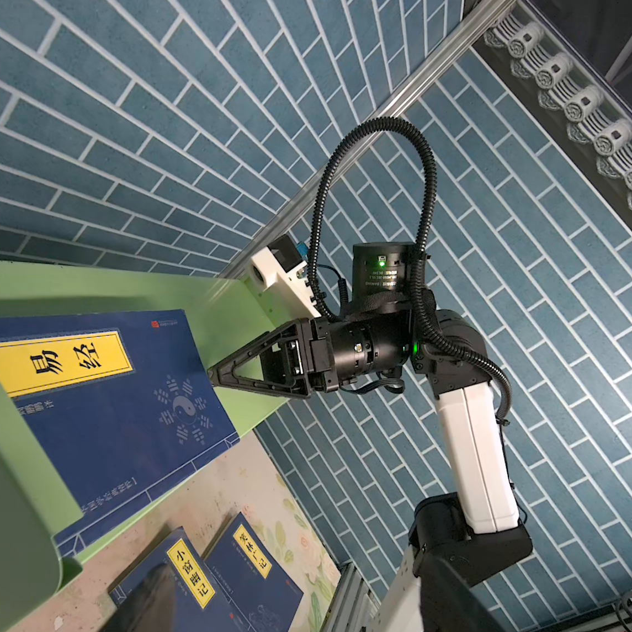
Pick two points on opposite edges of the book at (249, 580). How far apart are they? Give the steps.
Real size ≈ 19.2 cm
Opposite edges: (217, 538), (287, 630)
Size in the image = √((287 − 217)² + (630 − 538)²) = 116 px
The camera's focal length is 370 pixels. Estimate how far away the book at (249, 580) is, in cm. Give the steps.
Distance from the camera = focal length × real size / size in the image = 370 × 19.2 / 116 = 61.2 cm
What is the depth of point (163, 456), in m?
0.263
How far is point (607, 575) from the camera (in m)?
0.726
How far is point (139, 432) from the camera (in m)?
0.255
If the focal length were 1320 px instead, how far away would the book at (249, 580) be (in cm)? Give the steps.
Distance from the camera = focal length × real size / size in the image = 1320 × 19.2 / 116 = 218.5 cm
